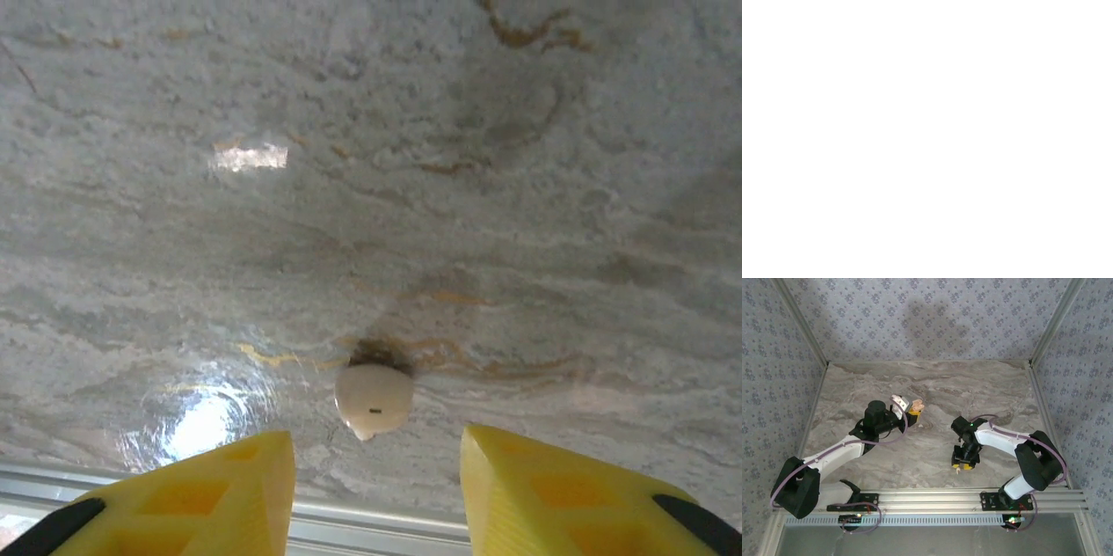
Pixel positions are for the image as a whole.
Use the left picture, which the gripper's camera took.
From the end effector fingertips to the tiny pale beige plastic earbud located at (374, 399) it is 1.1 cm.
